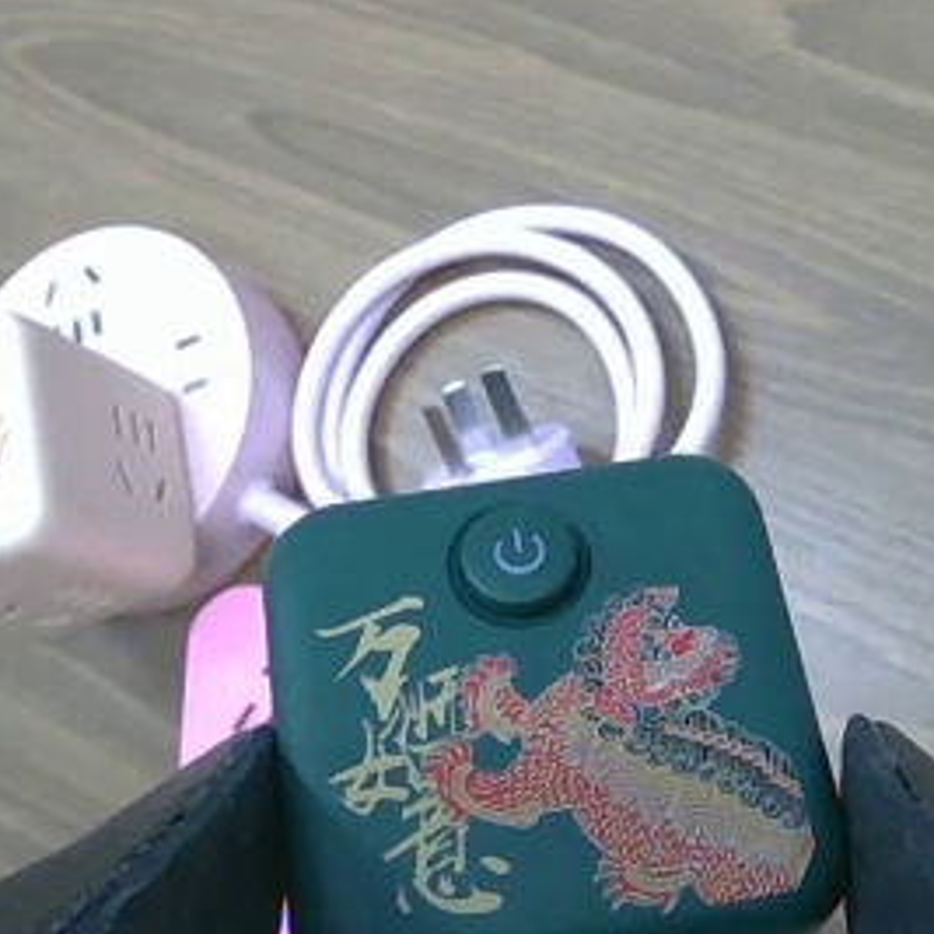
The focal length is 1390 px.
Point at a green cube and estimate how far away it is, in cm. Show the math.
Location: (543, 683)
Edges: (285, 815), (811, 716)
Apparent span = √((811 − 285)² + (815 − 716)²) = 535 px
Physical span ≈ 5.4 cm
Depth = focal length × physical span / apparent span = 1390 × 5.4 / 535 = 14.0 cm
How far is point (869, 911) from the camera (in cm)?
13.2
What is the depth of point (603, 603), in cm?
14.8
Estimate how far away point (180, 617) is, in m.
0.372
